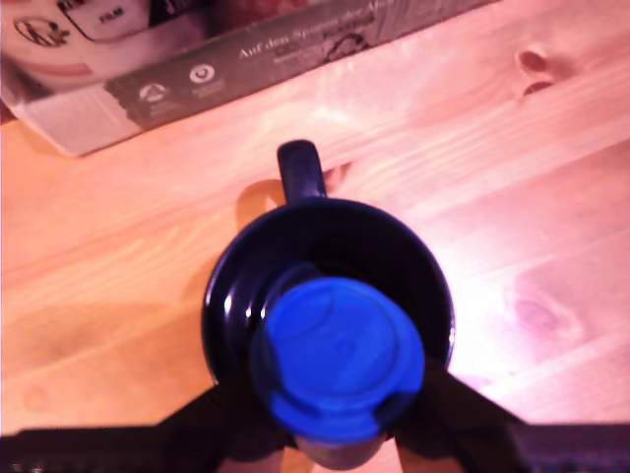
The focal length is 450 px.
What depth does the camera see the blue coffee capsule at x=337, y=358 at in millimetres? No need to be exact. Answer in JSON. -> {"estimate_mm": 81}
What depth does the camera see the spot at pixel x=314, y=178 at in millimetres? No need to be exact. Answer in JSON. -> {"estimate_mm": 191}
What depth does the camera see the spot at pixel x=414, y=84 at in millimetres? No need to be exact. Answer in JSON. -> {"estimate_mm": 267}
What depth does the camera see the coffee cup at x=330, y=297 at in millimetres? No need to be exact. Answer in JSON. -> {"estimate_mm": 90}
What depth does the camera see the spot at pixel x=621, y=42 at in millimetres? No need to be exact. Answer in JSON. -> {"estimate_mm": 274}
